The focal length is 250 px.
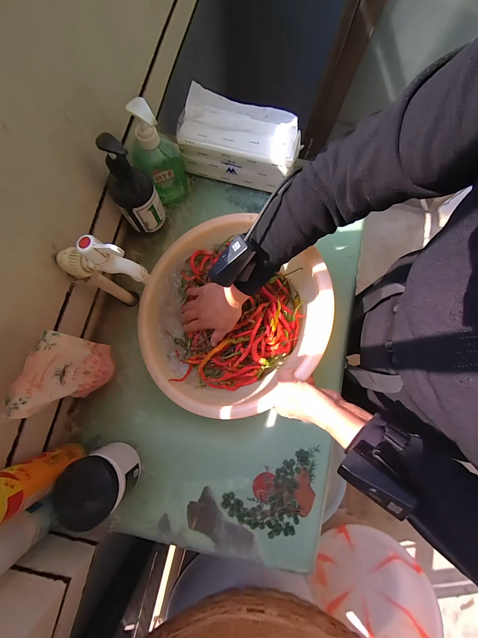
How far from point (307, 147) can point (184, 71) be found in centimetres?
51.5

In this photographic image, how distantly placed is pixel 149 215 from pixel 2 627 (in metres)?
0.547

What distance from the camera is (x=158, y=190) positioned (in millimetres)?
487

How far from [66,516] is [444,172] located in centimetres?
57.0

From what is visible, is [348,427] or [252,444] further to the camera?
[252,444]

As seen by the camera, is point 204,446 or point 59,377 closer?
point 59,377

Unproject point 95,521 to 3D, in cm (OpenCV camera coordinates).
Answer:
(-19.2, 27.1, 33.6)

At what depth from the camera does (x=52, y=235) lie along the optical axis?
33.9 centimetres

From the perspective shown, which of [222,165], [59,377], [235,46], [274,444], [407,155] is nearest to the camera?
[407,155]

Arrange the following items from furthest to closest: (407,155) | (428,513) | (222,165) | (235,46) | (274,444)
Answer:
(235,46), (222,165), (274,444), (428,513), (407,155)

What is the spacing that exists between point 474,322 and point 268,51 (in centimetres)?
98.6

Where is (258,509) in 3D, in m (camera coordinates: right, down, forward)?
(0.032, 0.318, 0.419)

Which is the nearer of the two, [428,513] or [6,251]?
[428,513]

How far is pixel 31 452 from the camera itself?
377 mm

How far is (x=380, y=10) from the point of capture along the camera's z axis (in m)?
0.634

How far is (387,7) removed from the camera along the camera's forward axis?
62.6 cm

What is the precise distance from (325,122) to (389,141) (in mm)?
938

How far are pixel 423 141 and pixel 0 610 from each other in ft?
2.023

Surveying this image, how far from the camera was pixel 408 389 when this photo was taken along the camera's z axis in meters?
0.314

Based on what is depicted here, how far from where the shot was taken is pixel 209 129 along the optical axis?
1.528ft

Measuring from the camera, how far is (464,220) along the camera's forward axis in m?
0.203

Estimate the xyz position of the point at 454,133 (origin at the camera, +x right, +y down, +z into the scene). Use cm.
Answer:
(15.3, -13.2, 18.0)

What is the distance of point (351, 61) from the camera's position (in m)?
0.752
